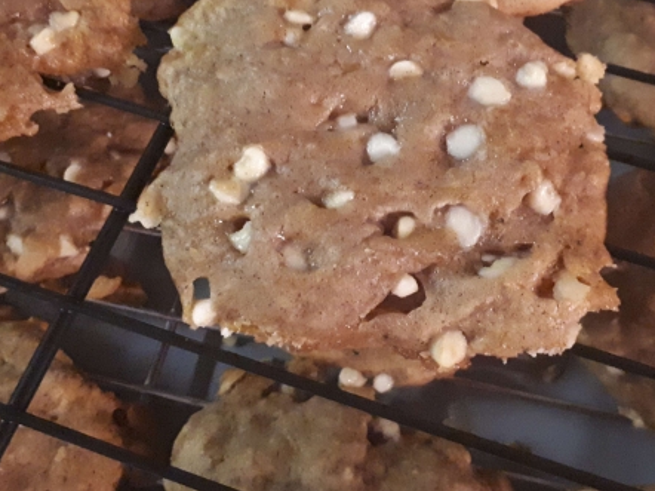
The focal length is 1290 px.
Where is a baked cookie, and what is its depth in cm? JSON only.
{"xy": [381, 171], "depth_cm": 22.8}
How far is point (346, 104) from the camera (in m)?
0.237
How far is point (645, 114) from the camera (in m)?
0.275
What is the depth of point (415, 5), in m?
0.245
